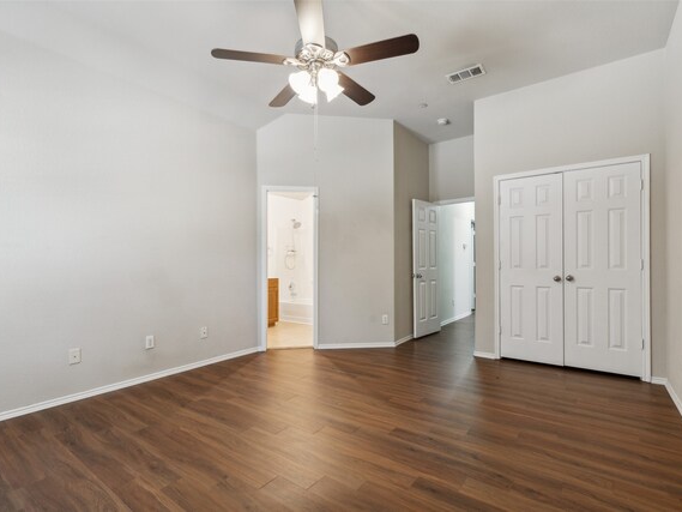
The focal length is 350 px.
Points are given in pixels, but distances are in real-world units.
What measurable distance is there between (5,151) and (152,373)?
7.44ft

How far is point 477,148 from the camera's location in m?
4.31

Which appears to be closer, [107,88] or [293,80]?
[293,80]

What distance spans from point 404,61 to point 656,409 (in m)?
3.60

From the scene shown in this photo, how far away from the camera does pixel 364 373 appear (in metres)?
3.68

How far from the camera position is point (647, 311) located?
339cm

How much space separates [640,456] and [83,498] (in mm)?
3069

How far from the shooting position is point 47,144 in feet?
9.27

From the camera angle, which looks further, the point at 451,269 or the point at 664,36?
the point at 451,269

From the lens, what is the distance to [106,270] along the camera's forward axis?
3184 millimetres

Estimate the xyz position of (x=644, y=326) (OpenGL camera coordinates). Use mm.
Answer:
(2848, -666, -3414)

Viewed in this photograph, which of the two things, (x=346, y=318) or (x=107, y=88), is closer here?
(x=107, y=88)

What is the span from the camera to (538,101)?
3928 millimetres

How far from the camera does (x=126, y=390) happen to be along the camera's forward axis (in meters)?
3.22

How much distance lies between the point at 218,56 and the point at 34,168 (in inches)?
71.0

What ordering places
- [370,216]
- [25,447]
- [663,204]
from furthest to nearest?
[370,216] > [663,204] > [25,447]

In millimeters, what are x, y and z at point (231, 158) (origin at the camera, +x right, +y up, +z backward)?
(-1345, 1192, -4326)

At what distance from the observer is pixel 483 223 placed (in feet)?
14.1

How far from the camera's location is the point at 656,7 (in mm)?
2756

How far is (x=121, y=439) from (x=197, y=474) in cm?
77

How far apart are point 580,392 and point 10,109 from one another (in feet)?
17.0

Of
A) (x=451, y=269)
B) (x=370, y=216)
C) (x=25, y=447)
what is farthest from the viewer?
(x=451, y=269)

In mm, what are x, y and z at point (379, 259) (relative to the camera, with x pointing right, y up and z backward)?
(517, -50, -4855)
